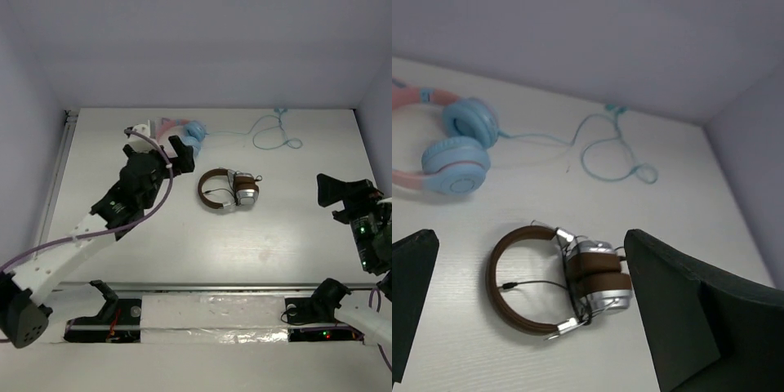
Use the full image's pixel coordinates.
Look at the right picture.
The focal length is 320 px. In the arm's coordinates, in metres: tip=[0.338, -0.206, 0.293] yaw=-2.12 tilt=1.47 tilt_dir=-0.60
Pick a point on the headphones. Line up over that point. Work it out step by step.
Headphones: at (601, 273)
Going straight down, the gripper lands at: (439, 335)
Gap right in the picture ≈ 0.186 m
Gap up in the picture ≈ 0.076 m
Picture right, in the arm's axes = (cos(yaw), sin(yaw)) = (cos(-2.12), sin(-2.12)) = (-0.522, -0.853)
Picture up, in the arm's axes = (-sin(yaw), cos(yaw)) = (0.853, -0.522)
Move = gap right × picture right + gap up × picture up = 0.186 × (-0.522, -0.853) + 0.076 × (0.853, -0.522) = (-0.032, -0.198) m
Target = tip + move = (0.338, -0.206) + (-0.032, -0.198) = (0.306, -0.404) m
Length of the move = √((-0.032)² + (-0.198)²) = 0.201 m
Already lined up (within 0.02 m)? 0.201 ≥ 0.02, so no
